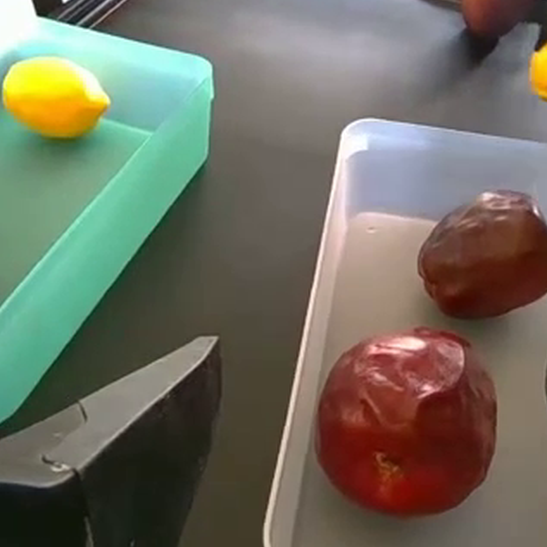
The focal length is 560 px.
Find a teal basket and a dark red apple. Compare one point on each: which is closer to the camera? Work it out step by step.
Teal basket: pixel (54, 206), depth ≈ 35.5 cm
Dark red apple: pixel (408, 406), depth ≈ 19.8 cm
Compare the depths: 19.8 < 35.5
Closer: dark red apple
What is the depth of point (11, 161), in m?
0.377
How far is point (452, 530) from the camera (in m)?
0.246
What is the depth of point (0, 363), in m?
0.241
